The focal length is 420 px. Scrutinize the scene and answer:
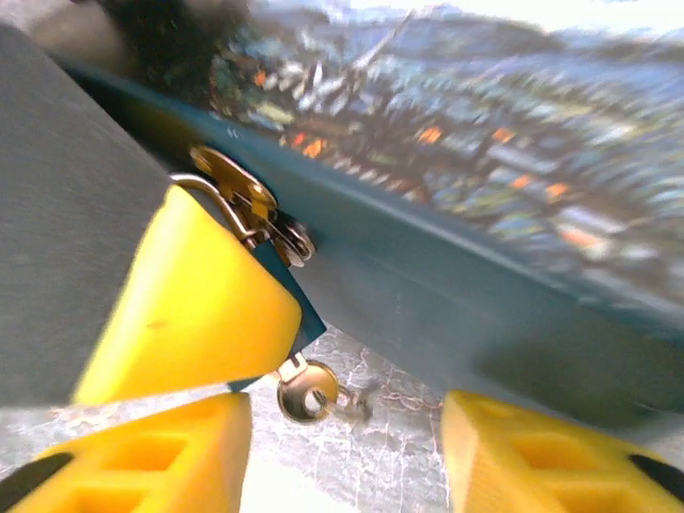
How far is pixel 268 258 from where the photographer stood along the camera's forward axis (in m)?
0.089

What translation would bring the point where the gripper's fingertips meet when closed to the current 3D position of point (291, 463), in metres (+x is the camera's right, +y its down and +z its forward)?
(-0.023, 0.050, 0.075)

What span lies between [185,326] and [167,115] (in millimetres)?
42

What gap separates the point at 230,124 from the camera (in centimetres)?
7.6

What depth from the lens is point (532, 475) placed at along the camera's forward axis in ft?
0.195

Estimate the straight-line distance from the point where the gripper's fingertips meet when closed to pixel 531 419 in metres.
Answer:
0.038

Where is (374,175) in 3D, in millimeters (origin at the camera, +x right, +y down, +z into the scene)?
(4, -12, 65)

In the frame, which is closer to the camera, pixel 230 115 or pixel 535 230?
pixel 535 230

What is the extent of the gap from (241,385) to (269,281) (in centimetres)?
2.8

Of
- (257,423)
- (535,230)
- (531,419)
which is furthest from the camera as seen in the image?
(257,423)

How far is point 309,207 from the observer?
7.6 centimetres

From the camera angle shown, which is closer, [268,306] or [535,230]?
[535,230]

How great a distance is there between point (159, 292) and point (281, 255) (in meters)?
0.034

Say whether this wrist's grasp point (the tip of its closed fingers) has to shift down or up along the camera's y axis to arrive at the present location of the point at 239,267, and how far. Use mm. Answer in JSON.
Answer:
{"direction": "up", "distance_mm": 33}

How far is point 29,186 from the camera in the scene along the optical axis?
5.9 cm

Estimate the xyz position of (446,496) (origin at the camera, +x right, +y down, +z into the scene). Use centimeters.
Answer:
(3.7, 9.0, 15.3)

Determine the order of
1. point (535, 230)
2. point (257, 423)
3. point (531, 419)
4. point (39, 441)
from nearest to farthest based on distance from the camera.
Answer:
point (535, 230), point (531, 419), point (257, 423), point (39, 441)

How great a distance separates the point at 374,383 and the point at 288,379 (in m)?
0.082

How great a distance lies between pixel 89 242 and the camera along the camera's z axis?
0.198 ft

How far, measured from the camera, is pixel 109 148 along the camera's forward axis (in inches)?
2.43

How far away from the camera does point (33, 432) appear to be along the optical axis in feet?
0.648

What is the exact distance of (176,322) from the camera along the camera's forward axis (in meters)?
0.066

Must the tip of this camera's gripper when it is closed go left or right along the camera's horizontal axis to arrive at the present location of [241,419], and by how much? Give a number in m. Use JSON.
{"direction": "left", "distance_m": 0.022}

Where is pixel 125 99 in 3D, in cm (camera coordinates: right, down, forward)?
(-4.6, -3.2, 8.7)

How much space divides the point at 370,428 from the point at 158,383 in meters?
0.117

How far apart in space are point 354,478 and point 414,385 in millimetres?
43

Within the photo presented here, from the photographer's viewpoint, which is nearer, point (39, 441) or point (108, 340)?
point (108, 340)
